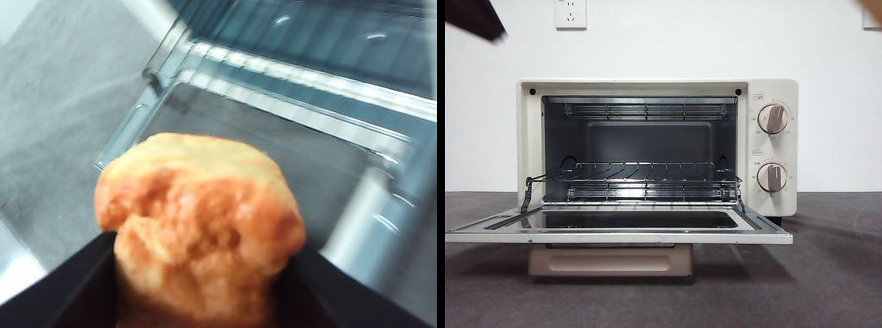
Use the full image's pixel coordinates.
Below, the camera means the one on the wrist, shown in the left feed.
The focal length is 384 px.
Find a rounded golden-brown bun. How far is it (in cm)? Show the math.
Position in the image: (200, 243)
Edges: (115, 236), (305, 236)
Size in the image = 305 - 115 = 190 px
Real size ≈ 4.4 cm
Depth = focal length * real size / size in the image = 384 * 4.4 / 190 = 8.9 cm
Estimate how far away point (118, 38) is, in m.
0.59
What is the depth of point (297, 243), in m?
0.09
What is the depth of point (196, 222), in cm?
8.1
